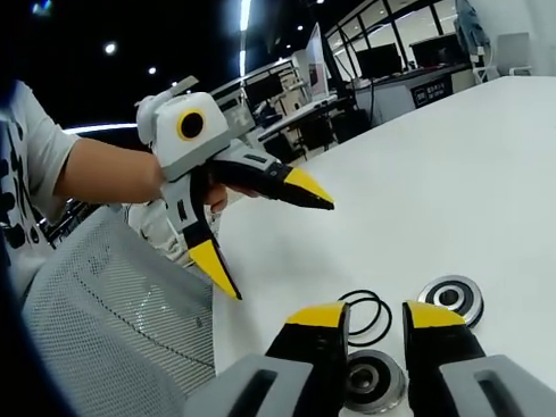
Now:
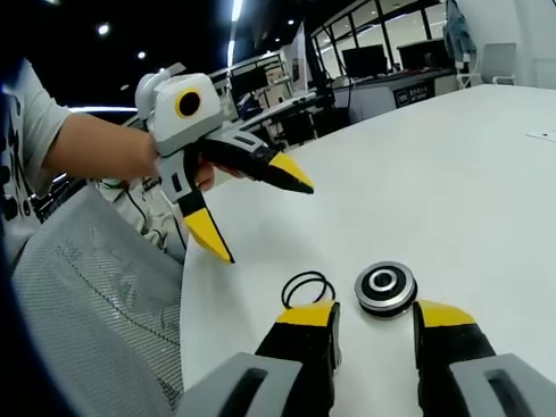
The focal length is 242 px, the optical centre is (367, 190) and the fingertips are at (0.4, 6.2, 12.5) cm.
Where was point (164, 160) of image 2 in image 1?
[170, 185]
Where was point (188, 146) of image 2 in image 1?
[195, 168]
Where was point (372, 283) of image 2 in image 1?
[437, 301]
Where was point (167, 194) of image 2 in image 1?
[173, 223]
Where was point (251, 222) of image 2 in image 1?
[269, 242]
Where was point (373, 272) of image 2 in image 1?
[436, 289]
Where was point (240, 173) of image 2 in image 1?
[254, 192]
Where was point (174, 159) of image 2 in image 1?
[180, 184]
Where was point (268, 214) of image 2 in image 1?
[287, 232]
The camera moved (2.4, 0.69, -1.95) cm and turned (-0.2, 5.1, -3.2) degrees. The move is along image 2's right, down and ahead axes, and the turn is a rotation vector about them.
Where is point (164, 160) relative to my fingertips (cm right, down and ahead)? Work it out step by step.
Match in image 1: (170, 185)
Lens distortion: too large to triangulate
Estimated depth ≈ 16.7 cm
Right of the camera ≈ -19.1 cm
Down from the camera ≈ -2.8 cm
From the fingertips = (right, down, depth) − fingertips = (-19.1, -2.8, 16.7) − (0.4, 6.2, 12.5) = (-19.5, -9.0, 4.2) cm
Would closing now pinch that exact spot? no
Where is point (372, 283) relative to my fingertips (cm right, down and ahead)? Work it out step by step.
Match in image 1: (437, 301)
Lens distortion: too large to triangulate
Estimated depth ≈ 15.8 cm
Right of the camera ≈ 0.4 cm
Down from the camera ≈ 6.4 cm
From the fingertips = (right, down, depth) − fingertips = (0.4, 6.4, 15.8) − (0.4, 6.2, 12.5) = (0.0, 0.2, 3.3) cm
Would closing now pinch that exact spot? no
